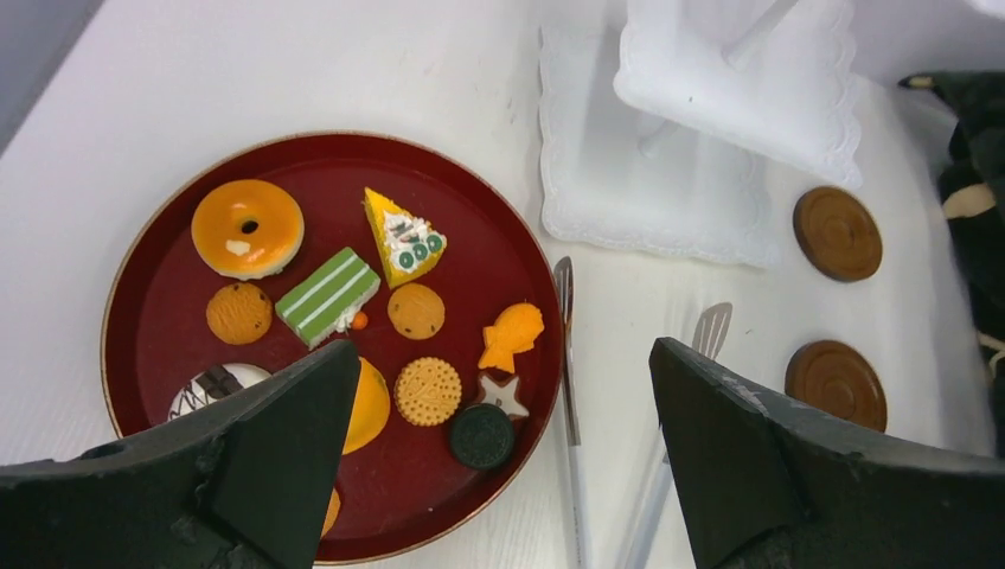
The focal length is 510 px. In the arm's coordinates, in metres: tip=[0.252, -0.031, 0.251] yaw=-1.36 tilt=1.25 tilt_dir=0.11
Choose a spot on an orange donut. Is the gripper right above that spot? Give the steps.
Orange donut: pixel (249, 218)
Going straight down, the gripper lands at: (415, 422)
Gap right in the picture ≈ -0.123 m
Gap up in the picture ≈ 0.130 m
Picture right, in the arm's axes = (cos(yaw), sin(yaw)) = (cos(-1.36), sin(-1.36)) = (0.209, -0.978)
Picture up, in the arm's axes = (-sin(yaw), cos(yaw)) = (0.978, 0.209)
Move = gap right × picture right + gap up × picture up = -0.123 × (0.209, -0.978) + 0.130 × (0.978, 0.209) = (0.101, 0.147) m
New position = tip + move = (0.252, -0.031) + (0.101, 0.147) = (0.353, 0.116) m
Distance to move = √(0.101² + 0.147²) = 0.178 m
Lined up (within 0.02 m)? 0.178 ≥ 0.02, so no
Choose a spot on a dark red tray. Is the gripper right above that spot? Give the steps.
Dark red tray: pixel (413, 494)
Going straight down, the gripper lands at: (415, 422)
Gap right in the picture ≈ 0.002 m
Gap up in the picture ≈ -0.047 m
Picture right, in the arm's axes = (cos(yaw), sin(yaw)) = (cos(-1.36), sin(-1.36)) = (0.209, -0.978)
Picture up, in the arm's axes = (-sin(yaw), cos(yaw)) = (0.978, 0.209)
Move = gap right × picture right + gap up × picture up = 0.002 × (0.209, -0.978) + (-0.047) × (0.978, 0.209) = (-0.046, -0.012) m
New position = tip + move = (0.252, -0.031) + (-0.046, -0.012) = (0.206, -0.043) m
Distance to move = √((-0.046)² + (-0.012)²) = 0.048 m
Lined up (within 0.02 m)? 0.048 ≥ 0.02, so no
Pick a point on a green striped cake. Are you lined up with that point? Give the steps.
Green striped cake: pixel (319, 307)
Going straight down, the gripper lands at: (415, 422)
Gap right in the picture ≈ -0.071 m
Gap up in the picture ≈ 0.071 m
Picture right, in the arm's axes = (cos(yaw), sin(yaw)) = (cos(-1.36), sin(-1.36)) = (0.209, -0.978)
Picture up, in the arm's axes = (-sin(yaw), cos(yaw)) = (0.978, 0.209)
Move = gap right × picture right + gap up × picture up = -0.071 × (0.209, -0.978) + 0.071 × (0.978, 0.209) = (0.055, 0.084) m
New position = tip + move = (0.252, -0.031) + (0.055, 0.084) = (0.307, 0.053) m
Distance to move = √(0.055² + 0.084²) = 0.100 m
Lined up (within 0.02 m)? 0.100 ≥ 0.02, so no
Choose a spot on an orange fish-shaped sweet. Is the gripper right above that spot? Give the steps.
Orange fish-shaped sweet: pixel (511, 334)
Going straight down, the gripper lands at: (415, 422)
Gap right in the picture ≈ 0.068 m
Gap up in the picture ≈ 0.065 m
Picture right, in the arm's axes = (cos(yaw), sin(yaw)) = (cos(-1.36), sin(-1.36)) = (0.209, -0.978)
Picture up, in the arm's axes = (-sin(yaw), cos(yaw)) = (0.978, 0.209)
Move = gap right × picture right + gap up × picture up = 0.068 × (0.209, -0.978) + 0.065 × (0.978, 0.209) = (0.078, -0.053) m
New position = tip + move = (0.252, -0.031) + (0.078, -0.053) = (0.330, -0.084) m
Distance to move = √(0.078² + (-0.053)²) = 0.094 m
Lined up (within 0.02 m)? 0.094 ≥ 0.02, so no
